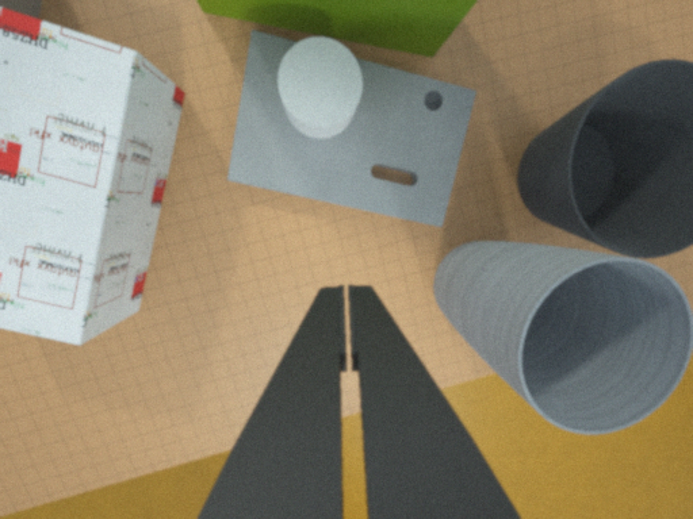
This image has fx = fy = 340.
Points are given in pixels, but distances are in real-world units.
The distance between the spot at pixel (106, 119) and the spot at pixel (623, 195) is 0.34 m.
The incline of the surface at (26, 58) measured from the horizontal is 0°.
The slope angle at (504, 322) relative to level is 90°.
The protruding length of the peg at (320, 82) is 0.03 m.
